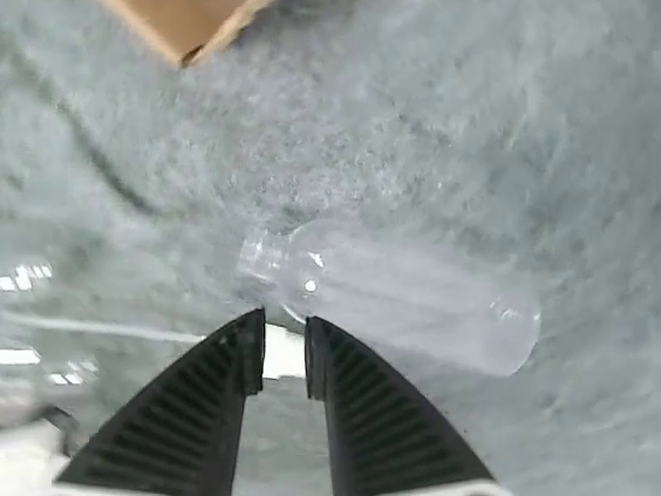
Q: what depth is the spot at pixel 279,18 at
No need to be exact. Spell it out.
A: Eighteen centimetres.
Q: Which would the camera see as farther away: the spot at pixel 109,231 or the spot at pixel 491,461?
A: The spot at pixel 491,461.
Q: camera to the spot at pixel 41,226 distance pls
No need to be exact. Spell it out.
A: Twenty-one centimetres.
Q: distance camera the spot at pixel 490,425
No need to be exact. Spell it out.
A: Twenty-six centimetres.
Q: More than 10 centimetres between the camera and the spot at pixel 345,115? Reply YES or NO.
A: YES.
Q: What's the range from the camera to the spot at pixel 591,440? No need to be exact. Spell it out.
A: Twenty-six centimetres.
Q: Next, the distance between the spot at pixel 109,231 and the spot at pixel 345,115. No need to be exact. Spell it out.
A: Eleven centimetres.
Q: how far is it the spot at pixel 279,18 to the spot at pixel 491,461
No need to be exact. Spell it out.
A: Twenty-three centimetres.
